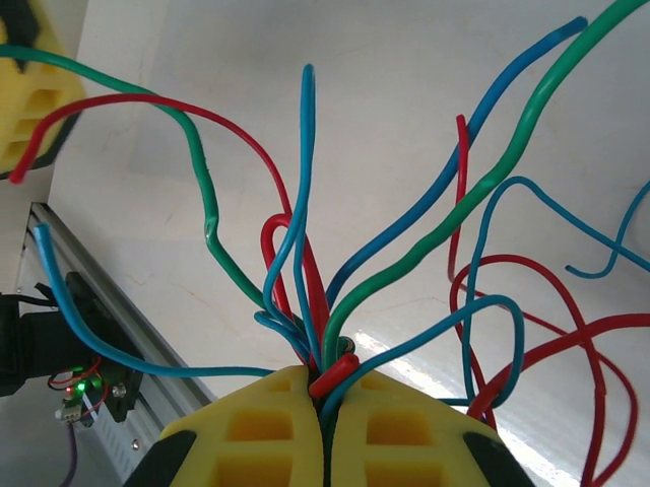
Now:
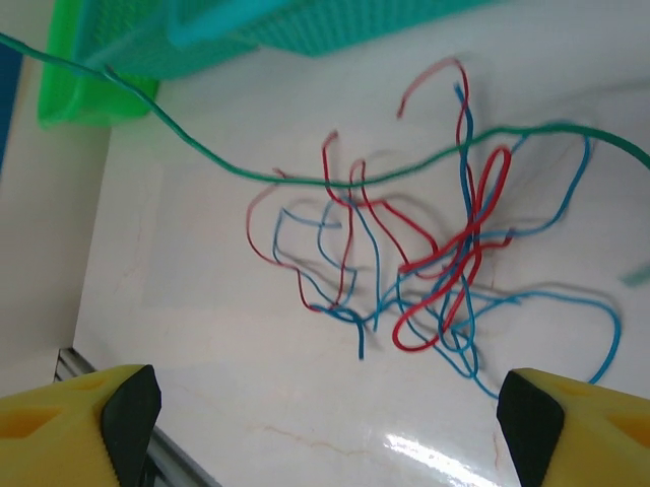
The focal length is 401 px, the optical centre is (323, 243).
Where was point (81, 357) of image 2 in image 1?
[57, 217]
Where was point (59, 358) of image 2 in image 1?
[31, 212]
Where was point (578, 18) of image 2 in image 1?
out of view
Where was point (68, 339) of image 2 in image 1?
[43, 194]
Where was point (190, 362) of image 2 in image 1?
[198, 262]
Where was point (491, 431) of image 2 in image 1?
out of view
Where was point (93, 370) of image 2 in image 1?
[73, 237]
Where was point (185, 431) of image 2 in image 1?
[184, 338]
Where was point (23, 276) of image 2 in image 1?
out of view
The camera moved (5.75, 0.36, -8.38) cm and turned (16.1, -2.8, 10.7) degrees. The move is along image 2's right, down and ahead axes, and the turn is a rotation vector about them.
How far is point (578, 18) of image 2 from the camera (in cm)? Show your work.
In image 1: out of view, so can't triangulate
Estimated depth ~ 18.7 cm
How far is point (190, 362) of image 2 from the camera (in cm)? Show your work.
In image 1: (198, 262)
Lens distortion: small
Without the rotation = (198, 262) rotated by (-16.1, 2.8, -10.7) degrees = (229, 401)
Disparity in x = 229 - 190 = 39 px
Pixels from centre = 229 - 323 = -94 px
Depth = (focal length * move right - pixels from centre * move ahead) / disparity = (401 * 5.75 - (-94) * (-8.38)) / 39 = (2305.75 - 787.72) / 39 = 1518.03 / 39 = 38.9 cm
